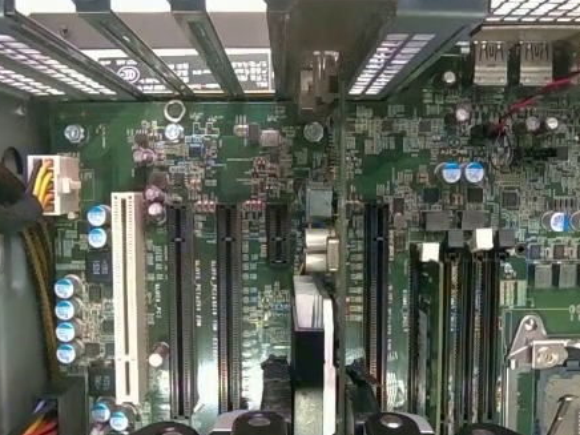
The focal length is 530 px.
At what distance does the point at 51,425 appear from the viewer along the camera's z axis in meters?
0.199

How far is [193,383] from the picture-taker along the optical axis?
22.2 centimetres

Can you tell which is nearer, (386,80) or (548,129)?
(386,80)

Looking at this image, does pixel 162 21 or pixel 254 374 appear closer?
pixel 162 21

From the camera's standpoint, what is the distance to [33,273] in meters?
0.213

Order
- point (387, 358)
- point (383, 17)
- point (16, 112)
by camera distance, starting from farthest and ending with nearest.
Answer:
1. point (387, 358)
2. point (16, 112)
3. point (383, 17)

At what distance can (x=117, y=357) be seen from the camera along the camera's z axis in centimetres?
21.0

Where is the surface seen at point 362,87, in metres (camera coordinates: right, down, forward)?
(0.027, -0.048, 0.192)

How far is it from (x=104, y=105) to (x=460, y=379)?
0.623 feet

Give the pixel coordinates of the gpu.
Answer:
(317, 290)

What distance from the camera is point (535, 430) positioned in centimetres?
22.4

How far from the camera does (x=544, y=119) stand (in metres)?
0.209

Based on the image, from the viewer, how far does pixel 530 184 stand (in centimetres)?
22.0

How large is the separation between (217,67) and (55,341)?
5.36 inches

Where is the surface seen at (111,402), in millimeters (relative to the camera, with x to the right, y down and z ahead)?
(-75, 78, 219)

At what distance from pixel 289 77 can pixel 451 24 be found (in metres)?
0.075

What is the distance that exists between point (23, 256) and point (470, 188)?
0.185 m

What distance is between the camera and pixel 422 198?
8.66 inches
